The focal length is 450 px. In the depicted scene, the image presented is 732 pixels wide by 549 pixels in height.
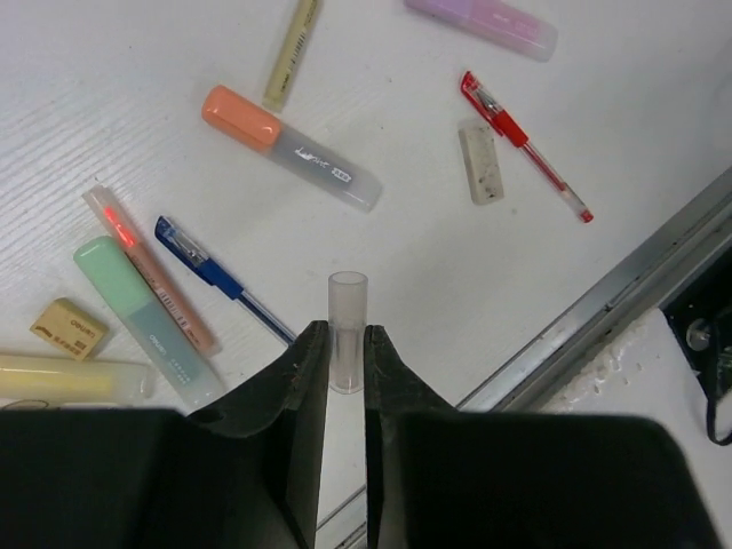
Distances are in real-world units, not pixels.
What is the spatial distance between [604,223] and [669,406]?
0.591 feet

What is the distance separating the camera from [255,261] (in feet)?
0.938

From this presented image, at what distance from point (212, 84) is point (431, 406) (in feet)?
0.840

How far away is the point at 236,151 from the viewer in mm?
276

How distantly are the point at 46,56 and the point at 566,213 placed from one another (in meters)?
0.356

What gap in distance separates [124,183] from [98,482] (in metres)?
0.269

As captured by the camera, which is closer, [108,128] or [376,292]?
[108,128]

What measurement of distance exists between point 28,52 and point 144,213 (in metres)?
0.102

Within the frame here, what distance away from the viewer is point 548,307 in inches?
13.81

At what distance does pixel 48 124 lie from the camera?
24.7 cm

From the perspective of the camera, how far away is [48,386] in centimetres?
24.8

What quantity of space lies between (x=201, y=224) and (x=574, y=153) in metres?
0.279

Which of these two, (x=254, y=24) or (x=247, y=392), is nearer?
(x=247, y=392)

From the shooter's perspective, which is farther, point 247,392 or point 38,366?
point 38,366

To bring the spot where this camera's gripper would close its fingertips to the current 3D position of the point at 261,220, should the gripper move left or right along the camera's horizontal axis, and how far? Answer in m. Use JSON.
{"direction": "left", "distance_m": 0.058}

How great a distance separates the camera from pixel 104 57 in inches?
9.89

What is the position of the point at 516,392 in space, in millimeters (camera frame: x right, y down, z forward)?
(122, 88, 352)

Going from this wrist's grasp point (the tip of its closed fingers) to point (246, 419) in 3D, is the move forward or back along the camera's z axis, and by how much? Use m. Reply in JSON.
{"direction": "back", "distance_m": 0.077}

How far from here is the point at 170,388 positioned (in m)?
0.280

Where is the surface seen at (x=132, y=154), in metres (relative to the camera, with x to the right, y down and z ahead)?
(-0.134, -0.074, 0.260)

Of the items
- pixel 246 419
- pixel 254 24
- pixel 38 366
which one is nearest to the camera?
pixel 246 419

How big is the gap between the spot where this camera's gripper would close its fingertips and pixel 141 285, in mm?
163

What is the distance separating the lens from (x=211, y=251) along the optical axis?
278 mm

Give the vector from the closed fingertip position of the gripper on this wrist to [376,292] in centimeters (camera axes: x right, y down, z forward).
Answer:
(1.6, -0.9, 16.1)

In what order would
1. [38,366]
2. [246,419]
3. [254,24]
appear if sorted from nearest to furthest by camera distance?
[246,419] → [38,366] → [254,24]

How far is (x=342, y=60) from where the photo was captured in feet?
0.943

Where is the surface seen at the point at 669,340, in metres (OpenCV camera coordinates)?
(0.269, 0.051, 0.385)
